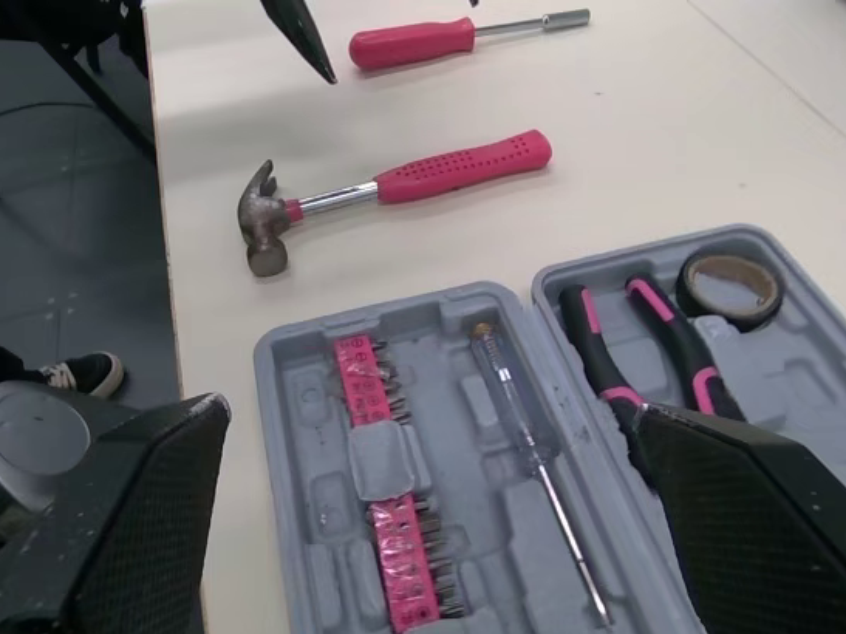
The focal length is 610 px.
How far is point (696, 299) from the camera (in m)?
0.27
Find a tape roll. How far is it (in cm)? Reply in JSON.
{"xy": [735, 285], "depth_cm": 28.0}
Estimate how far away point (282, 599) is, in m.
0.23
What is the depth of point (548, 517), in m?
0.22
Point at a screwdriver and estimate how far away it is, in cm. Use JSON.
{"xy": [487, 351], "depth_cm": 26.7}
